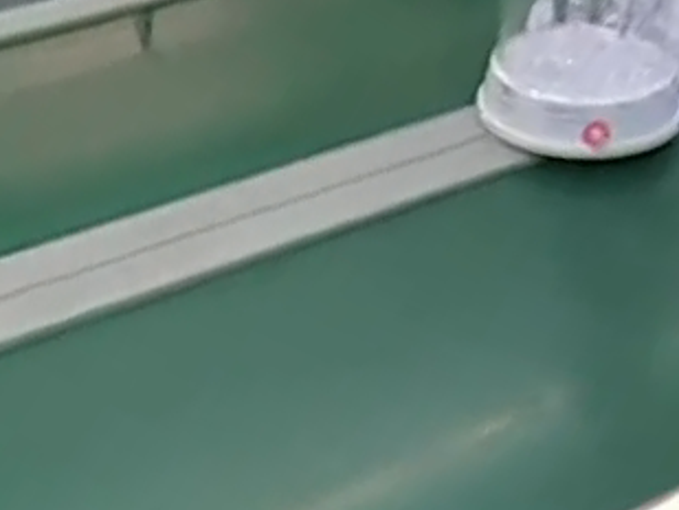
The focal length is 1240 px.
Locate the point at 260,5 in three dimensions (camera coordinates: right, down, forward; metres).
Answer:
(-0.076, -0.237, 1.192)

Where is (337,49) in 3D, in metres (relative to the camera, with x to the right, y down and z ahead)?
(-0.003, -0.214, 1.308)

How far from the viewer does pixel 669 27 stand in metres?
0.951

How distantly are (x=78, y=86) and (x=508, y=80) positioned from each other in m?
0.442

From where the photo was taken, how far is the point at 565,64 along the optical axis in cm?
90.3

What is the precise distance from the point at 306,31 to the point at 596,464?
54.4 cm

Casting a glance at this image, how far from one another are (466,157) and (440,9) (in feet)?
1.107

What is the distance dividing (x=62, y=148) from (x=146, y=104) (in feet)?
0.304

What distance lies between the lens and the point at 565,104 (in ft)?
2.951

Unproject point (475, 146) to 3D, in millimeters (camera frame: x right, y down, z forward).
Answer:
(100, -80, 922)

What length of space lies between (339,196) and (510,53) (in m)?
0.166

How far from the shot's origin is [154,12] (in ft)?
3.742

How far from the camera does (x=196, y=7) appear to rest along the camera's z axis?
3.805 ft

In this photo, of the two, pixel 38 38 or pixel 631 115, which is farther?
pixel 38 38

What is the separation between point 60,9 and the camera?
1.094 metres

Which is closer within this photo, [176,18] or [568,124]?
[568,124]

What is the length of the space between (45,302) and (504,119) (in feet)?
1.172

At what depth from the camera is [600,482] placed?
4.346 feet

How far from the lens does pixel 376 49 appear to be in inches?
51.48

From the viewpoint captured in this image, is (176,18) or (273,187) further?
(176,18)

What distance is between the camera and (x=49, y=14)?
43.00 inches
